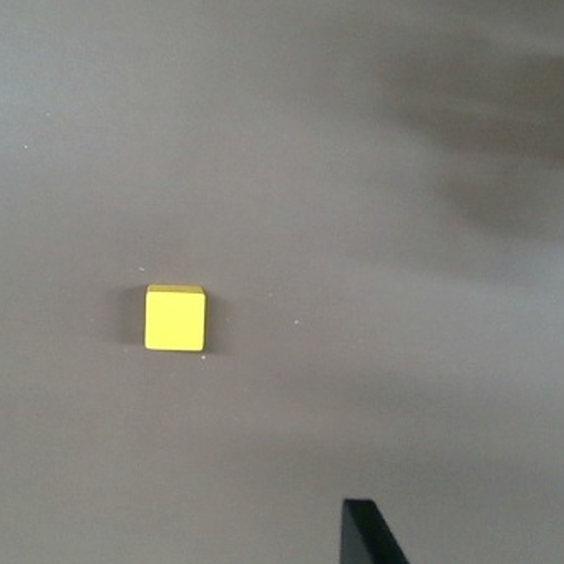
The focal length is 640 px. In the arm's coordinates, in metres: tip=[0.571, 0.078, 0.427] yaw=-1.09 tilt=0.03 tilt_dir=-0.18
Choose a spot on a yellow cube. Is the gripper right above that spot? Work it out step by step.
Yellow cube: at (173, 307)
Spot straight below the gripper: (177, 309)
Gap right in the image: about -0.004 m
Gap up in the image: about 0.002 m
Image right, in the arm's axes = (cos(yaw), sin(yaw)) = (cos(-1.09), sin(-1.09)) = (0.462, -0.887)
Image up, in the arm's axes = (-sin(yaw), cos(yaw)) = (0.887, 0.462)
Move = gap right * image right + gap up * image up = -0.004 * (0.462, -0.887) + 0.002 * (0.887, 0.462) = (0.000, 0.004) m
Target = tip + move = (0.571, 0.078) + (0.000, 0.004) = (0.571, 0.082) m
Length of the move = sqrt(0.000^2 + 0.004^2) = 0.004 m
Lined up (within 0.02 m)? 0.004 < 0.02, so yes
